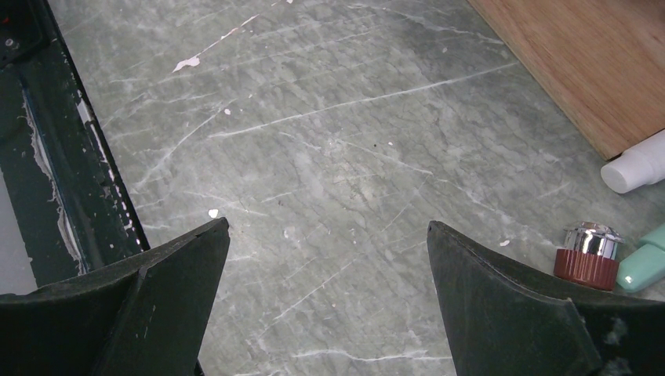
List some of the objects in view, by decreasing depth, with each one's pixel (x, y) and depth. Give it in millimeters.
black metal frame: [76, 215]; 354 mm
wooden board: [602, 62]; 287 mm
white plastic tube: [643, 163]; 253 mm
teal plastic object: [646, 265]; 238 mm
brown and silver knob: [587, 256]; 238 mm

